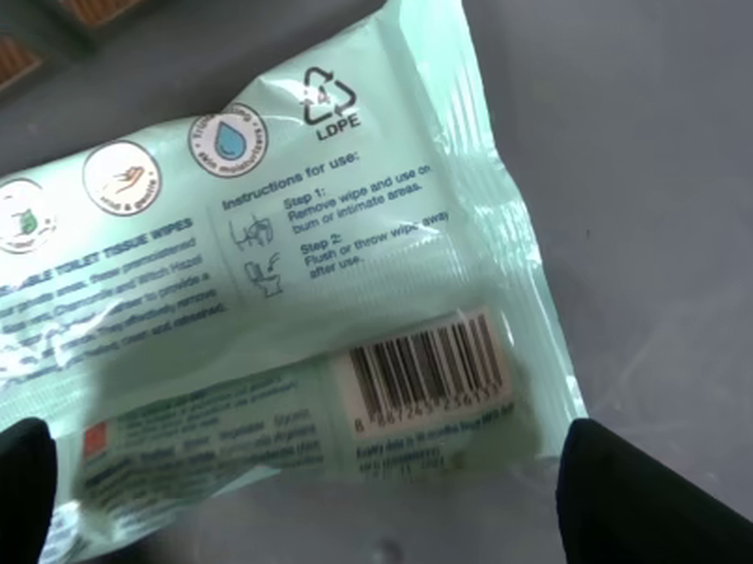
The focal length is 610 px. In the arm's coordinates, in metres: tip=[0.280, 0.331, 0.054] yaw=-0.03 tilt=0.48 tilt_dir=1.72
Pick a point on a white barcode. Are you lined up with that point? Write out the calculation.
White barcode: at (426, 376)
Spot straight below the gripper: (297, 435)
Error right in the image ~ 0.022 m
Error up in the image ~ 0.011 m
Image right, in the arm's axes = (cos(yaw), sin(yaw)) = (cos(-0.03), sin(-0.03)) = (1.000, -0.030)
Image up, in the arm's axes = (-sin(yaw), cos(yaw)) = (0.030, 1.000)
Move = error right * image right + error up * image up = 0.022 * (1.000, -0.030) + 0.011 * (0.030, 1.000) = (0.022, 0.010) m
Target = tip + move = (0.280, 0.331) + (0.022, 0.010) = (0.302, 0.341) m
Length of the move = sqrt(0.022**2 + 0.010**2) = 0.024 m
Lined up (within 0.02 m)? 0.024 >= 0.02, so no
